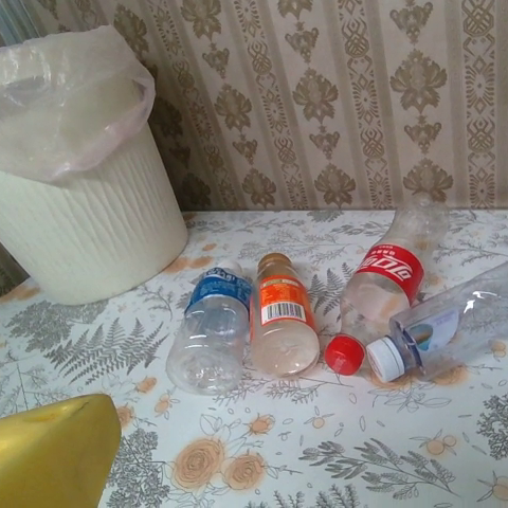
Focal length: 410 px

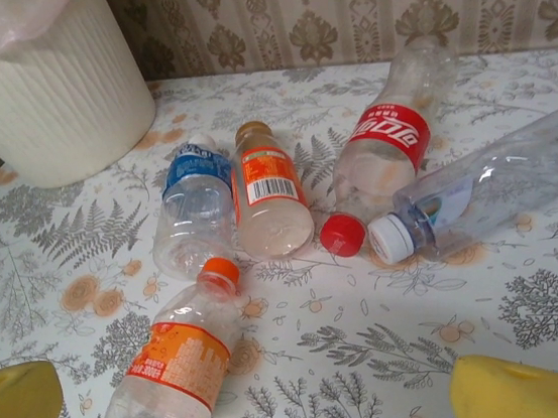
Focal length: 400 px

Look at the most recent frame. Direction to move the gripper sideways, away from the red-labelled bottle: left.
